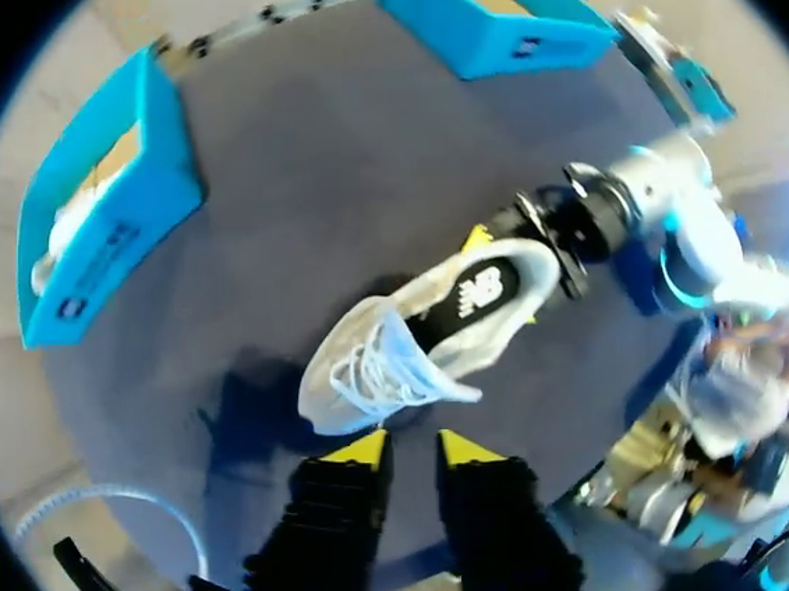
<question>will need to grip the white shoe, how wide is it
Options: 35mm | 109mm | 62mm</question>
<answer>109mm</answer>
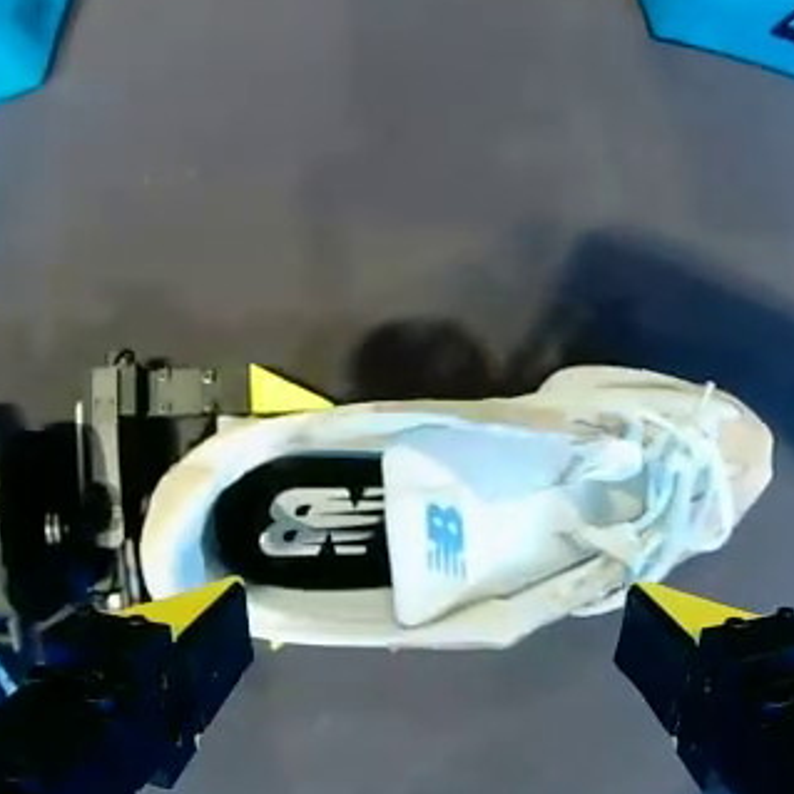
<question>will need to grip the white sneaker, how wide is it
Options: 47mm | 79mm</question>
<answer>79mm</answer>
